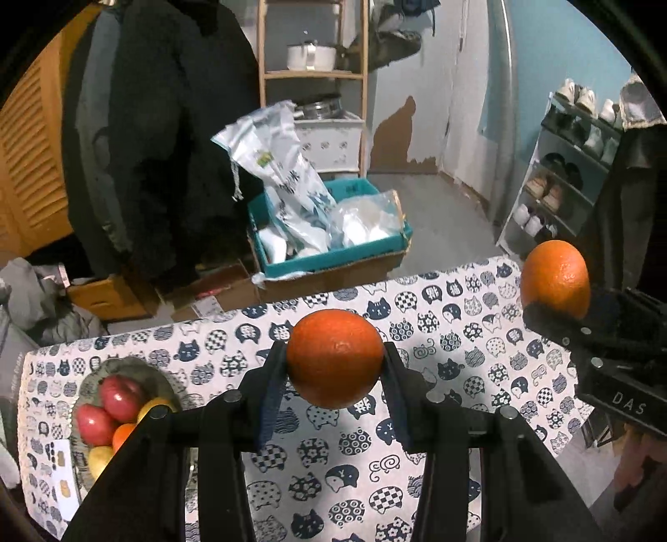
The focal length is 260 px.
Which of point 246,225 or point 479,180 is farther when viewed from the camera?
point 479,180

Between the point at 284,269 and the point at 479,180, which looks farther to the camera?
the point at 479,180

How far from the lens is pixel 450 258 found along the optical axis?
3.562ft

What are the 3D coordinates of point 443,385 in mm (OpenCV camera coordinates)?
(164, 152, 326)

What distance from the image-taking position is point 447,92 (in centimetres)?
125.5

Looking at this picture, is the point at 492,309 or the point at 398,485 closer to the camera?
the point at 398,485

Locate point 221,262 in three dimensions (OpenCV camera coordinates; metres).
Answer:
(-0.361, -0.063, 0.785)

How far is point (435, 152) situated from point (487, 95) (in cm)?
63.0

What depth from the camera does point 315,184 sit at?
0.619 meters

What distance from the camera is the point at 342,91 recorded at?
79.2 centimetres

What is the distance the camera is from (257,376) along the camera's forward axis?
0.276 ft

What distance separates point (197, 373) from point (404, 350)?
0.300 metres

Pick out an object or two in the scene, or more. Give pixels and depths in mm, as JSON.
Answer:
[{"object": "shallow metal bowl", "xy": [164, 382], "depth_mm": 269}, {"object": "cat-print tablecloth", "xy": [450, 334], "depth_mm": 383}]

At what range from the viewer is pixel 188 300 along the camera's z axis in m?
0.715

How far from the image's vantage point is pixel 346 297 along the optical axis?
1.303 ft

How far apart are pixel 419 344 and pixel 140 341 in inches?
17.53

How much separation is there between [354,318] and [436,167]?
1.993 m

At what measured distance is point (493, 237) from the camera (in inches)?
48.24
